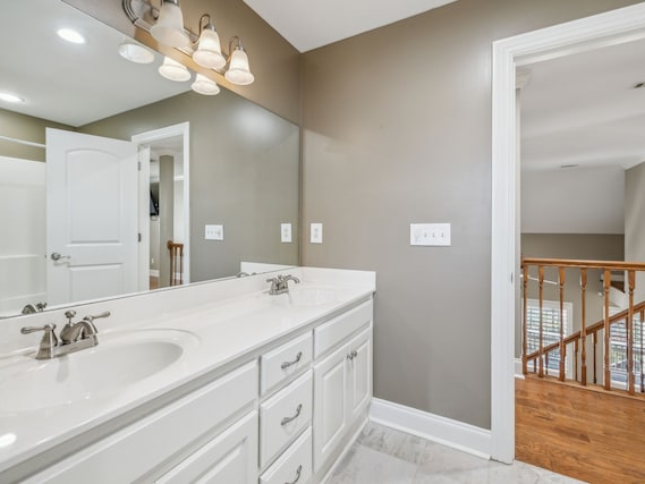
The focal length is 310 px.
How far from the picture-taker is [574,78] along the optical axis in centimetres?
239

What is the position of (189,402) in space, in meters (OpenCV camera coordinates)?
(-0.32, 0.39, 0.75)

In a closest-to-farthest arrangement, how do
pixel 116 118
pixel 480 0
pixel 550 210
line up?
pixel 116 118
pixel 480 0
pixel 550 210

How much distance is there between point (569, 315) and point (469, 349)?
6412 mm

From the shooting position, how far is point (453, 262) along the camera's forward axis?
66.5 inches

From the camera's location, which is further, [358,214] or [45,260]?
[358,214]

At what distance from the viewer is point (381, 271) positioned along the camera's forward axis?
1.89 meters

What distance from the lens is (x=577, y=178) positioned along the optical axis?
5.29 meters

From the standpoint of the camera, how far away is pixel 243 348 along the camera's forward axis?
36.0 inches

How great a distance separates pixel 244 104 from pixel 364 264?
1159 millimetres

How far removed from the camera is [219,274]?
5.24 feet

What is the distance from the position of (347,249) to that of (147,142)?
122 cm

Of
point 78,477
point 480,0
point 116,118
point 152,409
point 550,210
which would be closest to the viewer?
point 78,477

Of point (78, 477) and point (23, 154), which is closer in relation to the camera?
point (78, 477)

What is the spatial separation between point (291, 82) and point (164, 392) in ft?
6.48

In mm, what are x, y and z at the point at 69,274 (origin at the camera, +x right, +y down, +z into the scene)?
(-853, 110, 1032)

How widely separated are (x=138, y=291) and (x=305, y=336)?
679 millimetres

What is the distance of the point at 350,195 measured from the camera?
1971 mm

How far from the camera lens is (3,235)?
2.95 feet

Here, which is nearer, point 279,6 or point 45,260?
point 45,260

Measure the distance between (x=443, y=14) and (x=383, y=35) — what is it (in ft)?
1.10

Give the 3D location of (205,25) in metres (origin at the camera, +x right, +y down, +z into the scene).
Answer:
(-0.51, -0.94, 1.34)

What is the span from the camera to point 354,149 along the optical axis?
1.95 metres
